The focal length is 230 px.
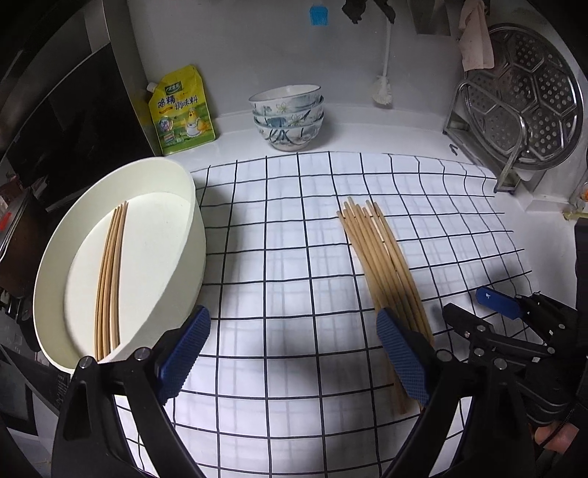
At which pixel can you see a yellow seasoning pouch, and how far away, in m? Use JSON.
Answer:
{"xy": [182, 110], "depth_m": 0.353}

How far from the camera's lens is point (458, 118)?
1.237ft

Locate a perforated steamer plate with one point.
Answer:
(529,96)

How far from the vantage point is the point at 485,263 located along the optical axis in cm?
22.1

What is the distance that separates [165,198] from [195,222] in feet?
0.48

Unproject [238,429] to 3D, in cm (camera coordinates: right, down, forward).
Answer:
(-4.9, 16.2, 14.7)

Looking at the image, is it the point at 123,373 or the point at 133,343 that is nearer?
the point at 123,373

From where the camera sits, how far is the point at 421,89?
348 millimetres

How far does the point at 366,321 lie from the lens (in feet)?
0.66

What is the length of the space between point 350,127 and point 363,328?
0.39m

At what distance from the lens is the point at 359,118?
1.359 feet

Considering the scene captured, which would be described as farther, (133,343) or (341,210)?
(341,210)

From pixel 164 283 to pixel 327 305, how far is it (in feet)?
0.49

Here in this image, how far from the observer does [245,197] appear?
300 millimetres

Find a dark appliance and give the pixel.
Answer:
(74, 110)

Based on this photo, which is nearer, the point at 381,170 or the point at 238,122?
the point at 381,170

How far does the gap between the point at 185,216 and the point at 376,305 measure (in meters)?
0.24

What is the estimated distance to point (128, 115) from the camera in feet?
0.93

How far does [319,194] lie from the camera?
0.972 feet

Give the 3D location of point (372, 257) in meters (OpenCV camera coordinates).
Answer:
(0.086, 0.012, 0.235)

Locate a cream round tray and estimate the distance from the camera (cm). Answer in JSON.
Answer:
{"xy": [162, 177], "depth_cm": 26.6}

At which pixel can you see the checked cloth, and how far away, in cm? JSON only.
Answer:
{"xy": [287, 257], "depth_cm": 24.6}
